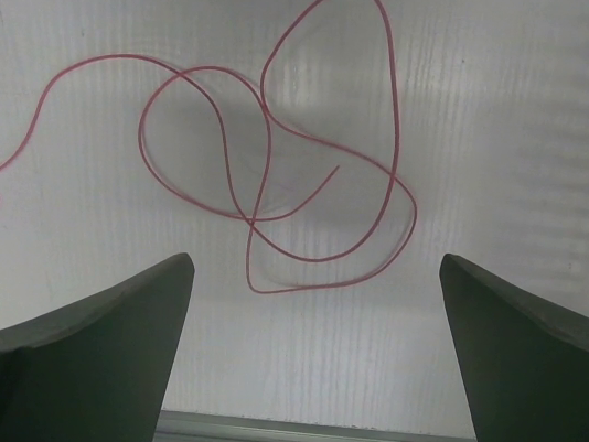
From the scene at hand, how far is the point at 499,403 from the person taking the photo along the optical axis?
10.1cm

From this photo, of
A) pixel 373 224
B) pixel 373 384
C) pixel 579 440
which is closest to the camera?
pixel 579 440

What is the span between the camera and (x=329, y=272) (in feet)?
0.667

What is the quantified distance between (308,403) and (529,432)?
160 millimetres

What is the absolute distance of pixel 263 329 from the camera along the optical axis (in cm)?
21.7

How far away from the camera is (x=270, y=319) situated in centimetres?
21.5

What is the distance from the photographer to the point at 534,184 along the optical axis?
18.0cm

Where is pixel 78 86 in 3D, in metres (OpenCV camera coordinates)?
(-0.091, -0.057, 0.186)

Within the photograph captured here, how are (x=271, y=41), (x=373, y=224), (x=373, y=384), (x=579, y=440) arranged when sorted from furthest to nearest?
(x=373, y=384) → (x=373, y=224) → (x=271, y=41) → (x=579, y=440)

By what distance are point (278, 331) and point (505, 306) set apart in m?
0.137

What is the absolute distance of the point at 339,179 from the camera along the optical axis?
0.188 meters

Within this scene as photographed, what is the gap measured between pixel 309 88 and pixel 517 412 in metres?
0.136

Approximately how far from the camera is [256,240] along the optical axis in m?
0.202

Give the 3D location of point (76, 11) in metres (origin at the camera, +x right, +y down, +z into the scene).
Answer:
(-0.087, -0.084, 0.176)

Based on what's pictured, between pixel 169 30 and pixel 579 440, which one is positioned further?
pixel 169 30

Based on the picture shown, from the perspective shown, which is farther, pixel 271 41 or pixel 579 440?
pixel 271 41

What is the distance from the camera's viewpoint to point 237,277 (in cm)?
20.9

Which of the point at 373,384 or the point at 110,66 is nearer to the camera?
the point at 110,66

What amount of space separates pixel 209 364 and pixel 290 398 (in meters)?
0.047

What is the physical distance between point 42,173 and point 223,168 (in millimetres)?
84

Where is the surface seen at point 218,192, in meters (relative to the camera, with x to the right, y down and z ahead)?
(-0.034, -0.013, 0.195)

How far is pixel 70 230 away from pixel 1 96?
2.54 inches

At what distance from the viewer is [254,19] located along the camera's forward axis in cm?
17.0
